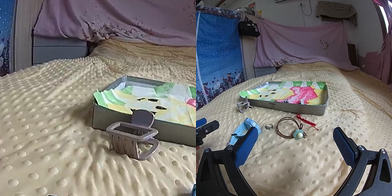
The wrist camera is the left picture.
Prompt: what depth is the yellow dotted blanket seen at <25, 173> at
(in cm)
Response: 19.3cm.

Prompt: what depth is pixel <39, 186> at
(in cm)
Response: 17.9cm.

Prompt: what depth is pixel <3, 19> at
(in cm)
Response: 100.6cm.

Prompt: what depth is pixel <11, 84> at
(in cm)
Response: 43.8cm.

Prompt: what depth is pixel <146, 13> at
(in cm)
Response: 152.3cm.

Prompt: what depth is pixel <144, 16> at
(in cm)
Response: 150.2cm.

